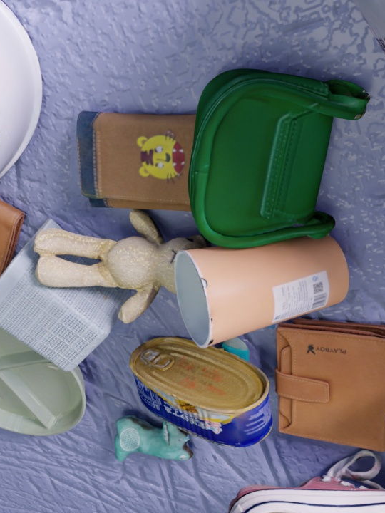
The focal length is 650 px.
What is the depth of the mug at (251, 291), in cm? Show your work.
Opposite edges: (178, 303), (347, 264)
Physical size ~ 13.8 cm
Apparent size = sqrt((347 - 178)**2 + (303 - 264)**2) = 173 px
Distance from the camera = focal length * physical size / apparent size = 650 * 13.8 / 173 = 51.8 cm
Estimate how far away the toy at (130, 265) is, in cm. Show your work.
Opposite edges: (40, 229), (175, 292)
Physical size ~ 13.0 cm
Apparent size = sqrt((175 - 40)**2 + (292 - 229)**2) = 149 px
Distance from the camera = focal length * physical size / apparent size = 650 * 13.0 / 149 = 56.7 cm
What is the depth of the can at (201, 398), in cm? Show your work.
Opposite edges: (129, 361), (272, 416)
Physical size ~ 14.5 cm
Apparent size = sqrt((272 - 129)**2 + (416 - 361)**2) = 153 px
Distance from the camera = focal length * physical size / apparent size = 650 * 14.5 / 153 = 61.6 cm
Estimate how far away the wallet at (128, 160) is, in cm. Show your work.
Opposite edges: (78, 159), (190, 159)
Physical size ~ 9.5 cm
Apparent size = 190 - 78 = 112 px
Distance from the camera = focal length * physical size / apparent size = 650 * 9.5 / 112 = 55.1 cm
